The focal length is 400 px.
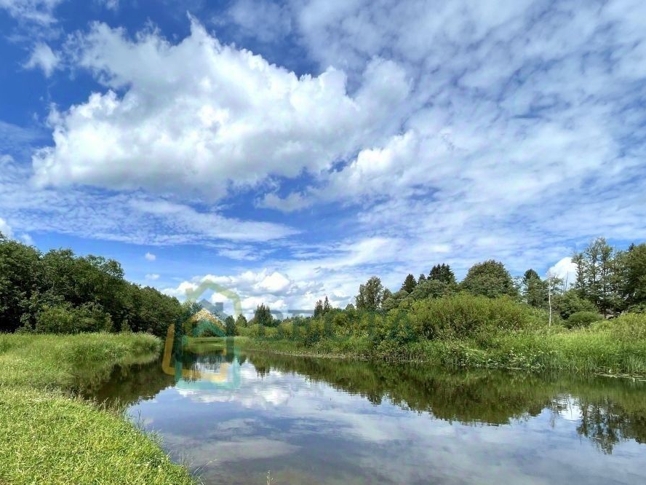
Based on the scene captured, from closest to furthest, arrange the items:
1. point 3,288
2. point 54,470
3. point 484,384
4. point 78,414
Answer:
point 54,470, point 78,414, point 484,384, point 3,288

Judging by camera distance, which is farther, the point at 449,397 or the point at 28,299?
the point at 28,299

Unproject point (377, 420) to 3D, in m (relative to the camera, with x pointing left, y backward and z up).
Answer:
(-1.65, -12.70, -5.55)

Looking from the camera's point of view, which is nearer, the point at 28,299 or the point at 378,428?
the point at 378,428

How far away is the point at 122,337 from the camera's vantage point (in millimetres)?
38864

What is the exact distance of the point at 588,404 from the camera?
47.2 ft

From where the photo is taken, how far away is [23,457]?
16.2 feet

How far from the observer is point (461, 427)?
38.9 feet

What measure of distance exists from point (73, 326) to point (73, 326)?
1.78ft

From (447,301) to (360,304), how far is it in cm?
4941

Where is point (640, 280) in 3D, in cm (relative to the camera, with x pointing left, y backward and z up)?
(-4770, -6588, -583)

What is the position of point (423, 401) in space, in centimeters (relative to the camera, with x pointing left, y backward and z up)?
(-372, -1553, -600)

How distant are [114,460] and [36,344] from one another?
77.2 feet

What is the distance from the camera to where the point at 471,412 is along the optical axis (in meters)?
13.7

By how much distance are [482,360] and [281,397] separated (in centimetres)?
1420

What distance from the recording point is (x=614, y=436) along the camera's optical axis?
428 inches

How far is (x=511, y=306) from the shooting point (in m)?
28.7

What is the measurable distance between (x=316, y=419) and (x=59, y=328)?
127 feet

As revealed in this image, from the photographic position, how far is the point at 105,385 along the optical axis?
56.4 ft

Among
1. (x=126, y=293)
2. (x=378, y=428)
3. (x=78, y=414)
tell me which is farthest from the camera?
(x=126, y=293)

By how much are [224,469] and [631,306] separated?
7470cm

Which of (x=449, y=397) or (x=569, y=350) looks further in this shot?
(x=569, y=350)

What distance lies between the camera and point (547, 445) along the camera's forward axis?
10.3 meters
